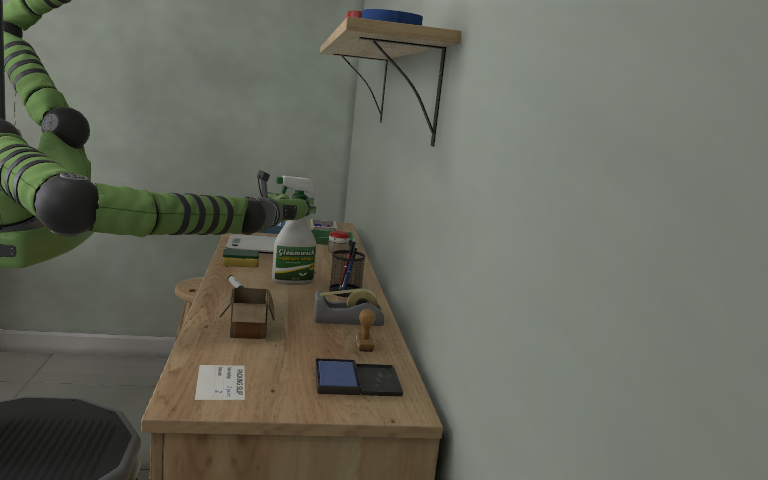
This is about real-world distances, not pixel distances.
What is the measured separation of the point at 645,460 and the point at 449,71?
0.852m

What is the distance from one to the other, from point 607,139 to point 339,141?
234.9cm

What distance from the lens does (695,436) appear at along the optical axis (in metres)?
0.442

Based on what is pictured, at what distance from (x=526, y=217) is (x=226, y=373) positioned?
60.8cm

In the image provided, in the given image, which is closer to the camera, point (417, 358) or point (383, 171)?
point (417, 358)

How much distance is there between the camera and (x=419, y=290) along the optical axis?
1.318 meters

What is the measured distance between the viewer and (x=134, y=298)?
2918mm

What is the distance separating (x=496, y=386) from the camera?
83.4 centimetres

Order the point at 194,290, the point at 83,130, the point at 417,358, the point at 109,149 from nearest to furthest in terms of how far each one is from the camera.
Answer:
the point at 417,358
the point at 83,130
the point at 194,290
the point at 109,149

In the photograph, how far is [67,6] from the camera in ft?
8.542

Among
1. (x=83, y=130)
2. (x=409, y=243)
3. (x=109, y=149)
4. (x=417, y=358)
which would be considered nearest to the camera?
(x=417, y=358)

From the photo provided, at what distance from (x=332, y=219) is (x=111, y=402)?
118.2 centimetres

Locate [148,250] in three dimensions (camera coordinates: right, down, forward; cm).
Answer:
(-104.2, 4.6, 287.6)

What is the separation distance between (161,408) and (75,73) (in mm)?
2146

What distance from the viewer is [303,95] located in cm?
281.2

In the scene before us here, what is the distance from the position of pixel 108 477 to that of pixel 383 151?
115.4cm

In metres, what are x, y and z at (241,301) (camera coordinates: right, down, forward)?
(-0.295, 0.127, 1.345)

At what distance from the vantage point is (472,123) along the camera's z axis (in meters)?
1.025

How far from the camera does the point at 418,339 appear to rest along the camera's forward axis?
4.254 ft

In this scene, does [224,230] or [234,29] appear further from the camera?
[234,29]

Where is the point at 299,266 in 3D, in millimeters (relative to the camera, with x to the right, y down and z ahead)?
(-211, 66, 1621)

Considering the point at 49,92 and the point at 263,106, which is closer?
the point at 49,92

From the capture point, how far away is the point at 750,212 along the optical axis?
40.5 cm
